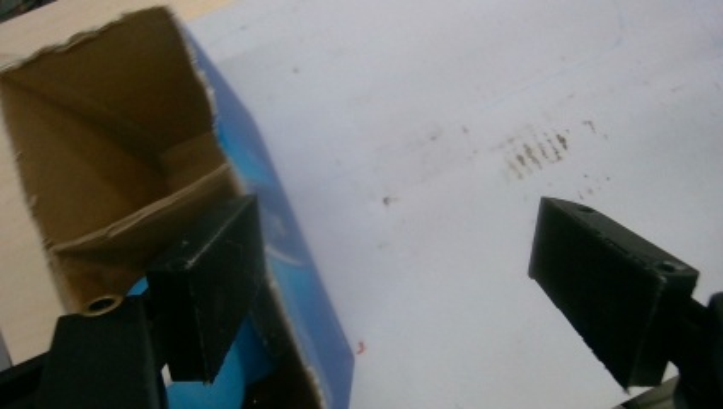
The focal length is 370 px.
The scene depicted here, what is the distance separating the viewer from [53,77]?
20.7 cm

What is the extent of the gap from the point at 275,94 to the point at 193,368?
1.056 feet

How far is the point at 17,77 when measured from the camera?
19.8 centimetres

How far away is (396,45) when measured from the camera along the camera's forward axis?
36.4cm

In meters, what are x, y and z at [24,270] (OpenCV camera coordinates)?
(-0.326, 0.063, 0.356)

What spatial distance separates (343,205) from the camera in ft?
1.137

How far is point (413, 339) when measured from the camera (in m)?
0.334

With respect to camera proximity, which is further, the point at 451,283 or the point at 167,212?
the point at 451,283

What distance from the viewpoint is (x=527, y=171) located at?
1.154 ft

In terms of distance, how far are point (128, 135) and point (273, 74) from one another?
140mm

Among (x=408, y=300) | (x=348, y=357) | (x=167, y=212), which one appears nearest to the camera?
(x=167, y=212)

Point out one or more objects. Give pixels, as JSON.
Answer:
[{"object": "bottle", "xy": [224, 377]}]

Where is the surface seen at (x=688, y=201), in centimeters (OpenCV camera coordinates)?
(31.1, -0.3, 35.0)

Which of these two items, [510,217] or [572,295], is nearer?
[572,295]

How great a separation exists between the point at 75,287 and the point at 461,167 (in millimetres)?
300

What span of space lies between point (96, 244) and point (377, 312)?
22.5 centimetres

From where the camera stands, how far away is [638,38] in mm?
368

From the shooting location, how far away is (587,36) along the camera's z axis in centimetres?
36.7
